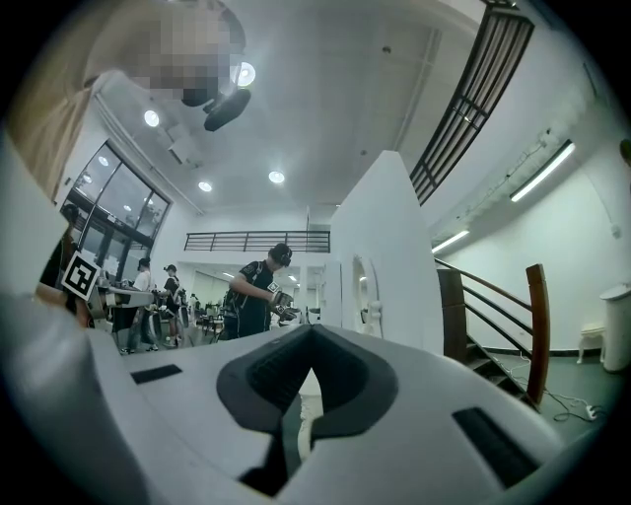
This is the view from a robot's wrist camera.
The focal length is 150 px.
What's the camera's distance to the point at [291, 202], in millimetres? 6794 millimetres.
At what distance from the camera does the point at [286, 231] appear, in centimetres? 568.9 centimetres.
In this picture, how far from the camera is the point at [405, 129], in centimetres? 362.7 centimetres.
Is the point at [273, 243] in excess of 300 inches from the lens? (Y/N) N.
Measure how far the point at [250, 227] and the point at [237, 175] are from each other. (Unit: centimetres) 228.2 centimetres.
